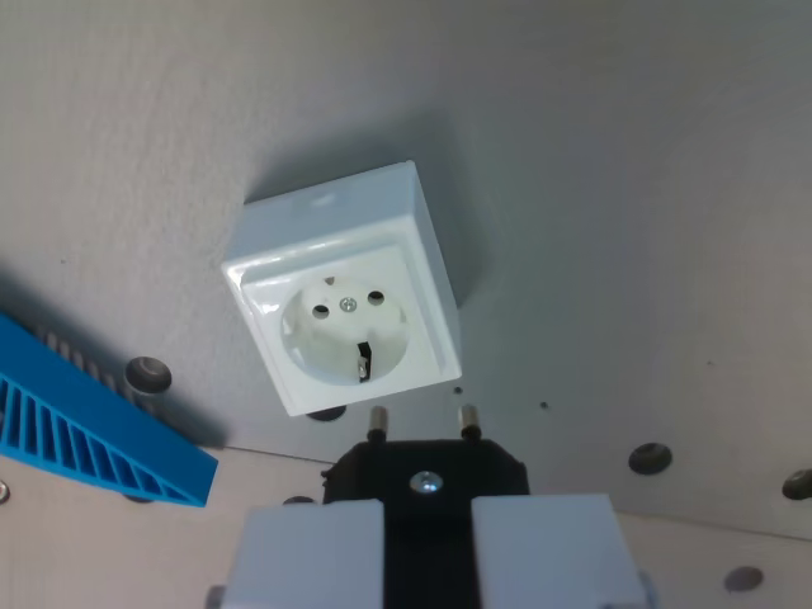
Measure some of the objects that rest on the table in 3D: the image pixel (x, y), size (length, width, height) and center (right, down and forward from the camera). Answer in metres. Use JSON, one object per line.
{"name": "white power socket", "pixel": [341, 288], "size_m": [0.060, 0.058, 0.050], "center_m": [-0.017, -0.007, 0.251]}

